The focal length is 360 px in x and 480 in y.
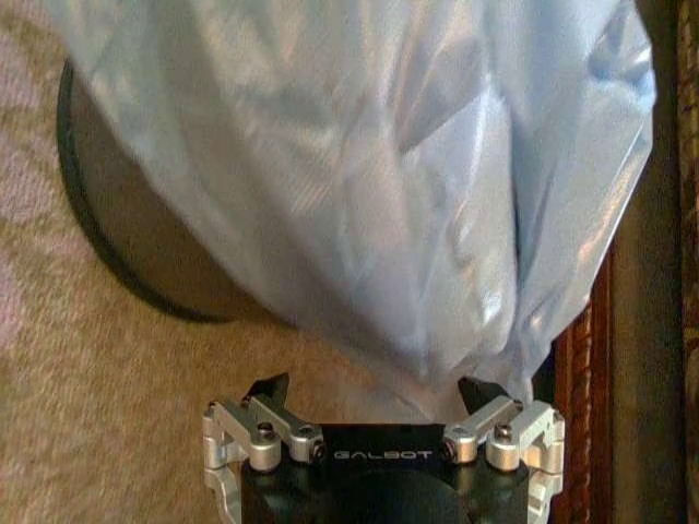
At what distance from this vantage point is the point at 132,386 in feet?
0.913

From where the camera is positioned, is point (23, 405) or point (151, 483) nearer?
point (23, 405)

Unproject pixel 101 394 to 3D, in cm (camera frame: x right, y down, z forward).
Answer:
(-19.1, 7.1, 26.5)

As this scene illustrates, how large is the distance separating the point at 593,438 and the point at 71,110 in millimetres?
717

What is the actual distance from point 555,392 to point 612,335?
0.365ft

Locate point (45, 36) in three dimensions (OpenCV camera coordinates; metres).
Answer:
(-0.219, -0.124, 0.250)

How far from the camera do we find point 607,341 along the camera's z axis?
565 millimetres

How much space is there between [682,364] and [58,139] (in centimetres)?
71.1

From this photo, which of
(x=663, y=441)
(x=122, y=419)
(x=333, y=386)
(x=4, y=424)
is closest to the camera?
(x=4, y=424)

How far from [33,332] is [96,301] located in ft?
0.125

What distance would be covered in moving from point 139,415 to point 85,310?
0.239ft

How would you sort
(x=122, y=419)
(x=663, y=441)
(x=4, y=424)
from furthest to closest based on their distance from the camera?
(x=663, y=441), (x=122, y=419), (x=4, y=424)

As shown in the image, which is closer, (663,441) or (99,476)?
(99,476)

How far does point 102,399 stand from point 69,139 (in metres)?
0.143

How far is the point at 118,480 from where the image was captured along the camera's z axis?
271 millimetres

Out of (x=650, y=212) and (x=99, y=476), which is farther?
(x=650, y=212)

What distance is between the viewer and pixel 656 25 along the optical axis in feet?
1.802

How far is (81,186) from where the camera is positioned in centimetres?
24.8

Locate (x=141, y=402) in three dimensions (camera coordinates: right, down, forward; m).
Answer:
(-0.170, 0.079, 0.282)

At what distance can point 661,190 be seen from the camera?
52.6cm

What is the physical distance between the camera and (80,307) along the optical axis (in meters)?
0.258

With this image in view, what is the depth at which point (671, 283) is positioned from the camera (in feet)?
1.653

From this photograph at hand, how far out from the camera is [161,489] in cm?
29.0
